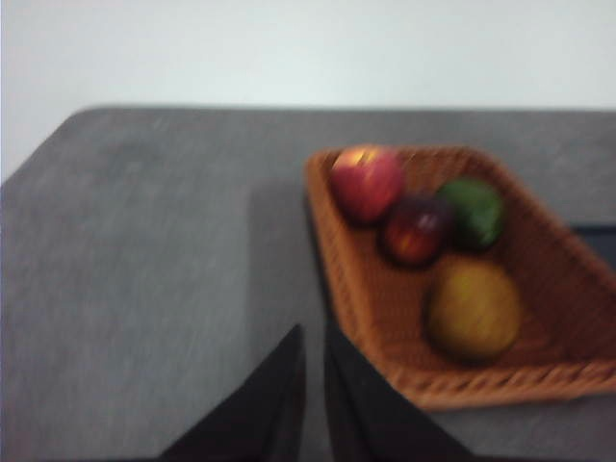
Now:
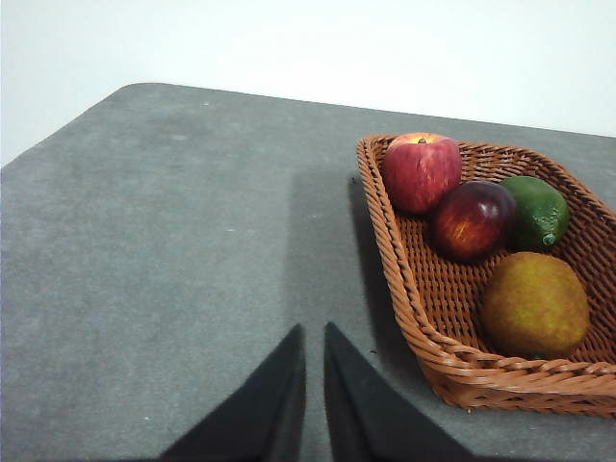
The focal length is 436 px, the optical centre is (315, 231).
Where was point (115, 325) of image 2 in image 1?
[91, 379]
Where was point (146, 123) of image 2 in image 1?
[99, 153]
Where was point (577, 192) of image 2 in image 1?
[512, 188]
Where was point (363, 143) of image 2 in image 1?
[311, 161]
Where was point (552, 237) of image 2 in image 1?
[489, 238]
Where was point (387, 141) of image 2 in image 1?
[333, 158]
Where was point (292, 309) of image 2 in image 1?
[256, 338]
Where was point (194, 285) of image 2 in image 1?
[163, 326]
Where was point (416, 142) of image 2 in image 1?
[359, 159]
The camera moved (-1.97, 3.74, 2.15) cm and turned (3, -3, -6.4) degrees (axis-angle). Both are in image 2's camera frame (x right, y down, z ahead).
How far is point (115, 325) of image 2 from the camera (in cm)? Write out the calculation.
Match in image 1: (91, 379)
Lens distortion: small
With the camera's turn undone = (91, 379) rotated by (-3, 3, 6.4) degrees = (99, 376)
Disparity in y = 376 - 325 = 51 px
Pixels from centre = 376 - 231 = 145 px
Depth = (focal length × move down - pixels from centre × move ahead) / disparity = (436 × 3.74 - 145 × 2.15) / 51 = (1630.64 - 311.75) / 51 = 1318.89 / 51 = 25.9 cm
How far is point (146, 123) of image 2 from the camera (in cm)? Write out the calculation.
Match in image 1: (99, 153)
Lens distortion: small
With the camera's turn undone = (99, 153) rotated by (-3, 3, 6.4) degrees = (137, 156)
Disparity in y = 156 - 123 = 33 px
Pixels from centre = 156 - 231 = -75 px
Depth = (focal length × move down - pixels from centre × move ahead) / disparity = (436 × 3.74 - (-75) × 2.15) / 33 = (1630.64 - (-161.25)) / 33 = 1791.89 / 33 = 54.3 cm
